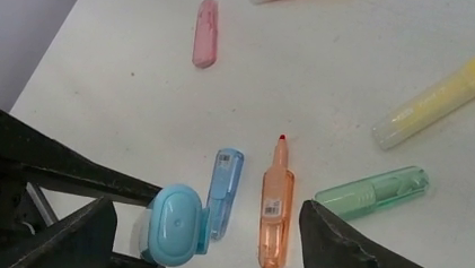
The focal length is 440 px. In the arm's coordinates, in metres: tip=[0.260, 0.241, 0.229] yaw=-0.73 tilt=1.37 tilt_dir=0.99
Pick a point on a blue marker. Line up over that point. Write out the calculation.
Blue marker: pixel (229, 160)
Going straight down, the gripper lands at: (207, 210)
Gap right in the picture ≈ -0.128 m (as if seen from straight overhead; perspective puts the point's pixel right of the landing spot)
Gap up in the picture ≈ 0.125 m
Picture right, in the arm's axes = (cos(yaw), sin(yaw)) = (cos(-0.73), sin(-0.73)) = (0.745, -0.667)
Picture up, in the arm's axes = (-sin(yaw), cos(yaw)) = (0.667, 0.745)
Move = gap right · picture right + gap up · picture up = -0.128 · (0.745, -0.667) + 0.125 · (0.667, 0.745) = (-0.012, 0.179) m
Goal = tip + move = (0.260, 0.241) + (-0.012, 0.179) = (0.248, 0.420) m
Distance to move = √((-0.012)² + 0.179²) = 0.179 m
Lined up before moving (within 0.02 m)? 0.179 ≥ 0.02, so no
